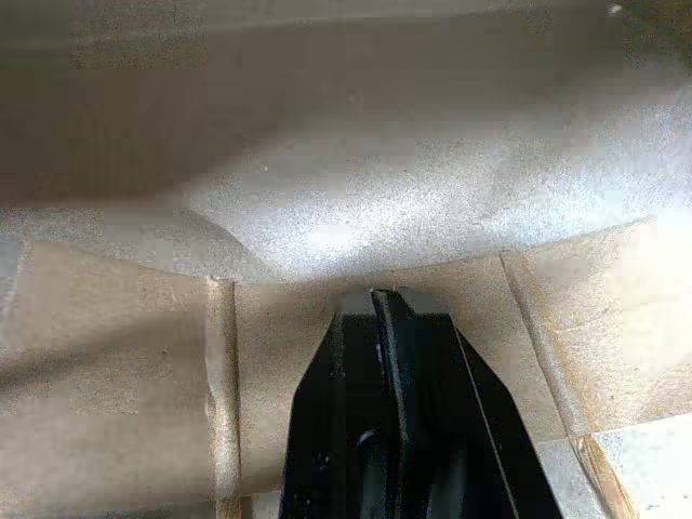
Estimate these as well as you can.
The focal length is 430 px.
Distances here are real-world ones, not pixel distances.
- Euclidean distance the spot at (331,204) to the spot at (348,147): 0.017 metres
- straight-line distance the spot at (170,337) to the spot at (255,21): 0.099 metres
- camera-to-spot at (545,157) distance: 0.115 metres
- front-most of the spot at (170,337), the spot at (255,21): the spot at (170,337)
